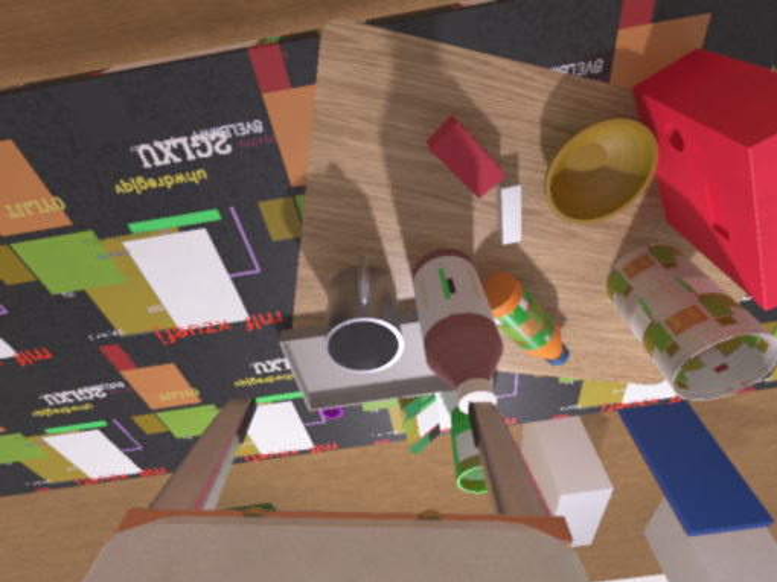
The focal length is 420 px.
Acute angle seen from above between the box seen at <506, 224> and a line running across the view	79°
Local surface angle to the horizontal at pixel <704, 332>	89°
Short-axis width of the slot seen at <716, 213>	2 centimeters
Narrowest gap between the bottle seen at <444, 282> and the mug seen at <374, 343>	2 centimeters
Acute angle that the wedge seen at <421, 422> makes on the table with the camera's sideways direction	81°
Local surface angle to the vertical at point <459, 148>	90°
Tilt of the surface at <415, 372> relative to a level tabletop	0°
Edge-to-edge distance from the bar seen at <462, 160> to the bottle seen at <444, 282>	7 centimeters
